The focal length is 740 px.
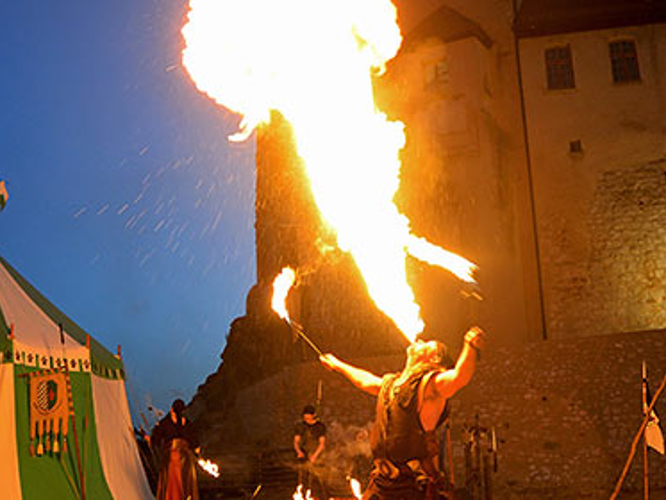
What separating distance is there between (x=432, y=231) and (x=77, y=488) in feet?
48.1

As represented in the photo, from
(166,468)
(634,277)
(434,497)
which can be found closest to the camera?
(434,497)

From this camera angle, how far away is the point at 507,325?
22791mm

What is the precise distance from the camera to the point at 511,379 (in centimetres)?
1637

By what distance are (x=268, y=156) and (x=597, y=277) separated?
45.7ft

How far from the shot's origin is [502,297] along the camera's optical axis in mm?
23048

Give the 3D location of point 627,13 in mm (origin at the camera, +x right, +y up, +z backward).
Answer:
(9526, 7649, -23346)

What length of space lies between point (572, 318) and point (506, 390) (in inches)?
287

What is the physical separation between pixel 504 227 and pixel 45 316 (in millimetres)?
15433

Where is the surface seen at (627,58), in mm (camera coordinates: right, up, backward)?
(9595, 6251, -23514)

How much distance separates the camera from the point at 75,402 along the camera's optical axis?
11.7 meters

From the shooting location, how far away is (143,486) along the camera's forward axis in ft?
42.3

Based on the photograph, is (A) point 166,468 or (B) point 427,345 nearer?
(B) point 427,345

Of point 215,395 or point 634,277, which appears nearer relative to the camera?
point 634,277

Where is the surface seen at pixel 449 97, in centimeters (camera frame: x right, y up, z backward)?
(371, 487, -2335)

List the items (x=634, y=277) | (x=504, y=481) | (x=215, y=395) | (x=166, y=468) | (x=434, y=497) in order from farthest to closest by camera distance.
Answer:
(x=215, y=395) > (x=634, y=277) > (x=504, y=481) > (x=166, y=468) > (x=434, y=497)

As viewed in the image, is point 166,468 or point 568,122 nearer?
point 166,468

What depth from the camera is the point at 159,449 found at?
9928 mm

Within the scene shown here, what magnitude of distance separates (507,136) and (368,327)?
26.3ft

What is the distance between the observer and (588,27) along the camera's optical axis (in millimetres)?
23652

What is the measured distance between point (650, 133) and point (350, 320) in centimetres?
1158

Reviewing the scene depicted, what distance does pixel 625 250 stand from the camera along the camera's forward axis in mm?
22616

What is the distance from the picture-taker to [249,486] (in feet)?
50.7
